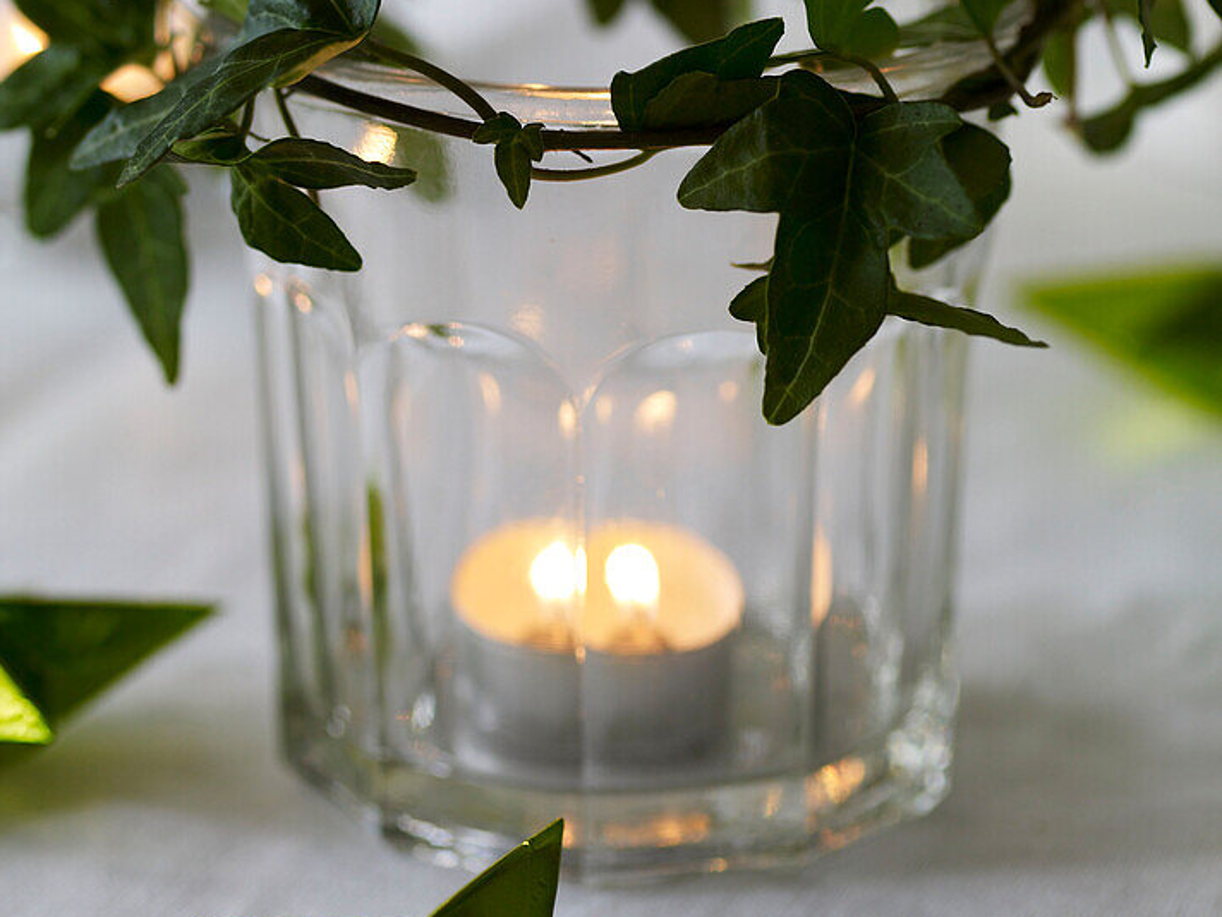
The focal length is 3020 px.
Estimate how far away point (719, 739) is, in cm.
41.1
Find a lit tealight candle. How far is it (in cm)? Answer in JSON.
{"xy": [594, 649], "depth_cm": 40.8}
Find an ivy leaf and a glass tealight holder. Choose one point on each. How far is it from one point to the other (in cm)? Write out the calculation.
Ivy leaf: at (838, 215), depth ≈ 35.4 cm
Glass tealight holder: at (594, 481), depth ≈ 40.7 cm
Offset across the image ≈ 4.4 cm
Depth offset = 40.7 − 35.4 = 5.3 cm
Straight-line distance = √(offset across the image² + depth offset²) = √(4.4² + 5.3²) = 6.9 cm
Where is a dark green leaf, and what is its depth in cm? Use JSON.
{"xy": [225, 83], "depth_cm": 35.5}
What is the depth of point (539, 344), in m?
0.401
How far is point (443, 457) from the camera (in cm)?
41.6
